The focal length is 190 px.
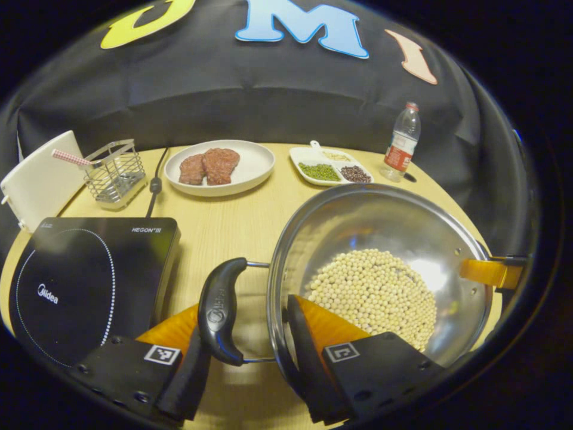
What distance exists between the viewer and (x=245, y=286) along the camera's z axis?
0.638 feet

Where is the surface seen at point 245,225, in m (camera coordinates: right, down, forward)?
(-0.058, 0.017, 0.261)

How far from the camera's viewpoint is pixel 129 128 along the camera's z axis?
0.350 metres

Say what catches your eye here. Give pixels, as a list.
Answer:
- induction cooktop (88,280)

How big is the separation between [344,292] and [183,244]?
0.209 m

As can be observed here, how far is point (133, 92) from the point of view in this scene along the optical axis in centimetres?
27.4

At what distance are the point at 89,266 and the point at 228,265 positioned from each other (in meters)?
0.156

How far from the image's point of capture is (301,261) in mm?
187

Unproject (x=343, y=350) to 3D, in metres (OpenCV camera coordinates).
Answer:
(0.030, 0.068, 0.063)

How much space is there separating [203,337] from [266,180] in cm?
31.4

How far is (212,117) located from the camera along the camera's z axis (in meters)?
0.413

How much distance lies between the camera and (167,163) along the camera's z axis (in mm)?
319

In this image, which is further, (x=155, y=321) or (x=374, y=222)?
(x=374, y=222)

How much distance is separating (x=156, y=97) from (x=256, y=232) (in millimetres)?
471

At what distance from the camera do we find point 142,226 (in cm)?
16.4

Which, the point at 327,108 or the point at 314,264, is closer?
the point at 314,264

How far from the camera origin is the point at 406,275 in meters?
0.209

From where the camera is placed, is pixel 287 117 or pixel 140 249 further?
pixel 287 117
